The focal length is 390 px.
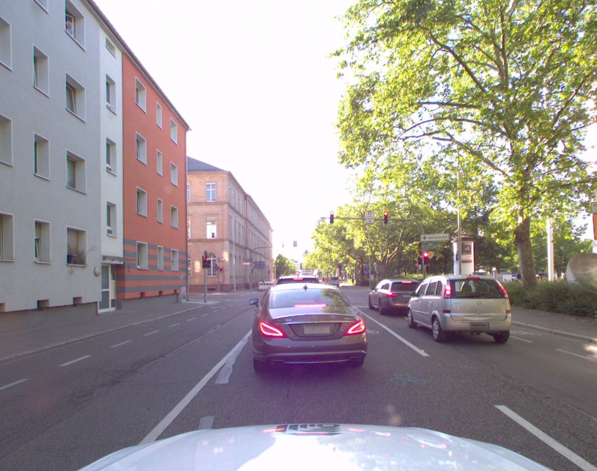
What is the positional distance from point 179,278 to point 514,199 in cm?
1974

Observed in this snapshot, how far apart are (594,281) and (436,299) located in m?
6.53

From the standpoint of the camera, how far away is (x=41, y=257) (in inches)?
515

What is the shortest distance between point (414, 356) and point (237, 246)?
44.6 metres

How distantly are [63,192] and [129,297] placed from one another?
6251mm

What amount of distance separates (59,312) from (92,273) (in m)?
2.27

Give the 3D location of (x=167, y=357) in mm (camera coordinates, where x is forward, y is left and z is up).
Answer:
(7797, 2665, -2452)

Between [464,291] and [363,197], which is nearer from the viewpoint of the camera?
[464,291]

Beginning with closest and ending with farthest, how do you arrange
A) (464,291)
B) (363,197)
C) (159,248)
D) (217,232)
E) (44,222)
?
(464,291) → (44,222) → (159,248) → (217,232) → (363,197)

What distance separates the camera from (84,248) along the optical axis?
50.1ft

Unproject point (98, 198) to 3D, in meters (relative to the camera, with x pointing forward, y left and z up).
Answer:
(16.42, 8.20, 1.44)

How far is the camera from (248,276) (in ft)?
186

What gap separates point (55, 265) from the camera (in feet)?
43.7

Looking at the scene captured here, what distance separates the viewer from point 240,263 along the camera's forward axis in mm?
53049

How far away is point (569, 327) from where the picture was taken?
10.9 metres

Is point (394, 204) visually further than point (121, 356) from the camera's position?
Yes

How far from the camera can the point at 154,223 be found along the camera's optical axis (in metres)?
22.2

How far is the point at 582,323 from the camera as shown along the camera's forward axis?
1143cm

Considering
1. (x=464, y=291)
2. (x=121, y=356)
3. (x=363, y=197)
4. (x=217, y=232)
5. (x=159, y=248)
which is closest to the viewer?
(x=121, y=356)

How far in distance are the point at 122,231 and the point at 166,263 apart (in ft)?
18.1

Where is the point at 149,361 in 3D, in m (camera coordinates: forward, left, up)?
(7.56, 2.94, -2.45)

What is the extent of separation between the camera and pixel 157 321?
15.3 metres

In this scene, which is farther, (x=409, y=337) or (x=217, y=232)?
(x=217, y=232)
